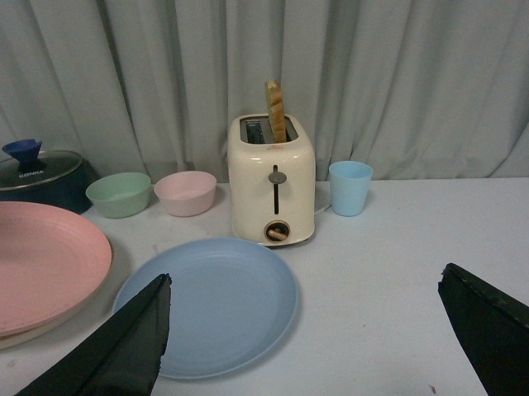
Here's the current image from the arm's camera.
### How far does the blue plate located at (217, 301) sit to either side of the jaws, in cm?
Left: 7.0 cm.

### How far must I push the gripper forward so the fingertips line up with the blue plate located at (217, 301), in cm?
23.1 cm.

### How much do I need to move up or down, in my own frame, to center the gripper on the blue plate located at (217, 301), in cm?
Down: 25.8 cm.

